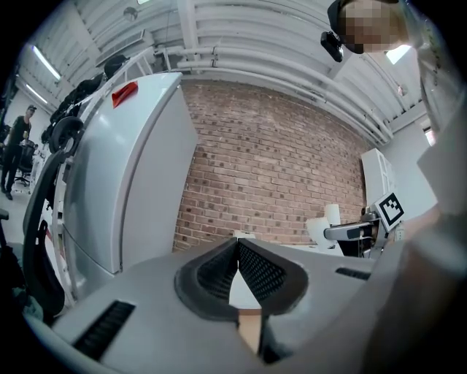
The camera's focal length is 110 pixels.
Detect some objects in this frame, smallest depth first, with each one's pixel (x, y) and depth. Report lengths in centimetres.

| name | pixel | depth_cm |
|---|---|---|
| white paper roll | [316, 227] | 21.3 |
| white paper roll | [332, 215] | 73.6 |

